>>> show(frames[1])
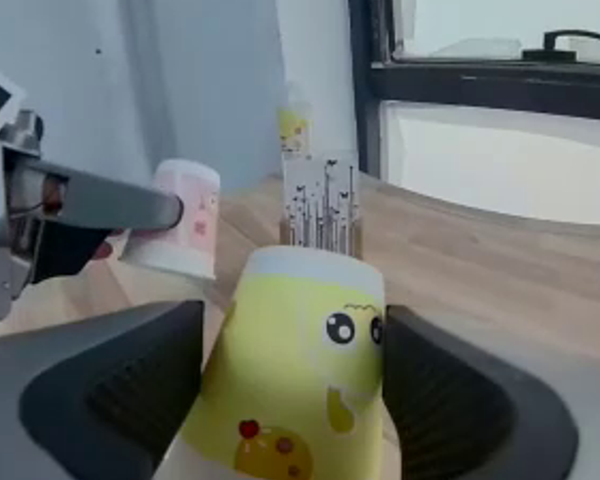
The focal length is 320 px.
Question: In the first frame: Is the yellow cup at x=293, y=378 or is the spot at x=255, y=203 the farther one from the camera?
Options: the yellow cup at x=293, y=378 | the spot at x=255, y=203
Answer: the spot at x=255, y=203

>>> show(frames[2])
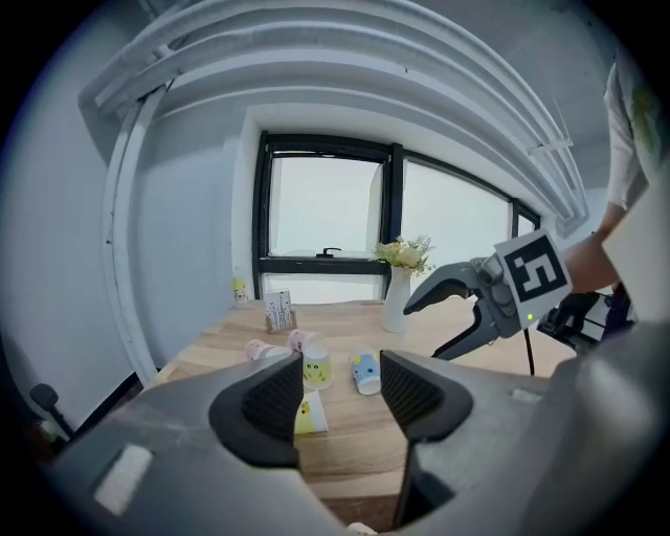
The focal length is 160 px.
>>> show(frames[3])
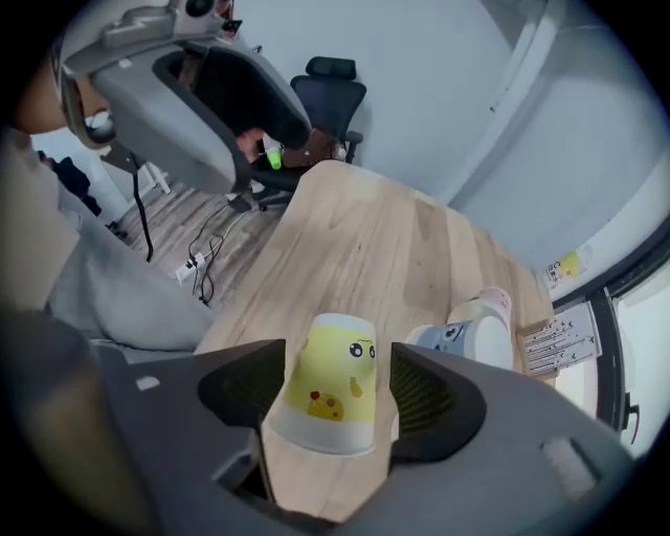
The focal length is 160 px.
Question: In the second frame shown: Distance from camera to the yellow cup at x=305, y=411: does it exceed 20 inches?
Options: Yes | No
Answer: No

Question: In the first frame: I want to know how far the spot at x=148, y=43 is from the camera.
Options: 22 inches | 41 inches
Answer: 41 inches

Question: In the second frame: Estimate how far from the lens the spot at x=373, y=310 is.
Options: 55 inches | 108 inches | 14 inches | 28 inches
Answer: 28 inches

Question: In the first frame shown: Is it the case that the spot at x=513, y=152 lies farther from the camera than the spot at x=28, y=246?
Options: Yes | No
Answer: Yes

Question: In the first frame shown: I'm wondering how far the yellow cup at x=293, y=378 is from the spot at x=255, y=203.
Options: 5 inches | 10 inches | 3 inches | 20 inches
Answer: 20 inches

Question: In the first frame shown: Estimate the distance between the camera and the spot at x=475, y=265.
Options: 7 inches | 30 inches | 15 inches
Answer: 15 inches

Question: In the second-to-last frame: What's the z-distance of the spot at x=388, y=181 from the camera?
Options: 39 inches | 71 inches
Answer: 39 inches

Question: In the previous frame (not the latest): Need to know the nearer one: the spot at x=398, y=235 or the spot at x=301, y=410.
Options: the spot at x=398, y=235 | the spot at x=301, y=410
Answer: the spot at x=301, y=410

